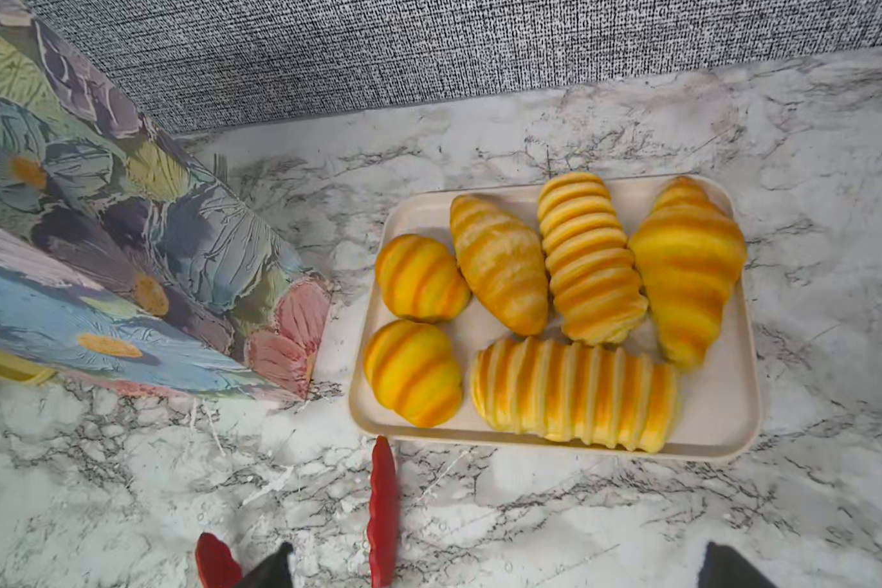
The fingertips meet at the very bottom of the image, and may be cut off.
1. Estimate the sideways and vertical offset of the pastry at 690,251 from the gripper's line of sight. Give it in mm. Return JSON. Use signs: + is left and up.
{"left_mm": -133, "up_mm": 2}
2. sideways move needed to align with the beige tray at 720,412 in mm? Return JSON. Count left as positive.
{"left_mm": -154}
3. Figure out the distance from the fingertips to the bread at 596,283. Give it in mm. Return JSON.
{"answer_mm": 247}
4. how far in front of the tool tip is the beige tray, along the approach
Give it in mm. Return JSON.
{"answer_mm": 187}
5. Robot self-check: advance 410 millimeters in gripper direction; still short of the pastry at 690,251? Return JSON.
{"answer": false}
